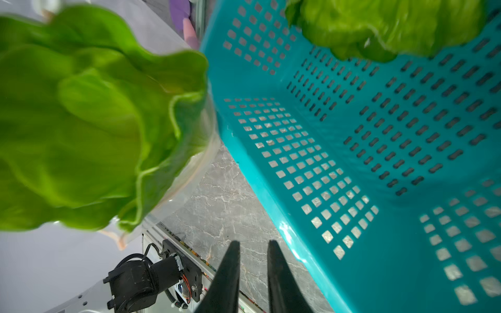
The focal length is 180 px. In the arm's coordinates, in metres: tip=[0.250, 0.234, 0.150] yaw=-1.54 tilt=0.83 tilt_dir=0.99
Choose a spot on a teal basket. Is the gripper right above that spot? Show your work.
Teal basket: pixel (352, 136)
Spot straight below the gripper: (287, 230)
Gap right in the picture ≈ 0.016 m
Gap up in the picture ≈ 0.066 m
Picture right, in the arm's axes = (cos(yaw), sin(yaw)) = (cos(-1.54), sin(-1.54)) = (0.031, -1.000)
Picture up, in the arm's axes = (-sin(yaw), cos(yaw)) = (1.000, 0.031)
Move = gap right · picture right + gap up · picture up = 0.016 · (0.031, -1.000) + 0.066 · (1.000, 0.031) = (0.066, -0.014) m
New position = tip + move = (0.250, 0.234) + (0.066, -0.014) = (0.316, 0.220) m
Distance to move = √(0.066² + (-0.014)²) = 0.067 m
Lined up (within 0.02 m)? 0.067 ≥ 0.02, so no
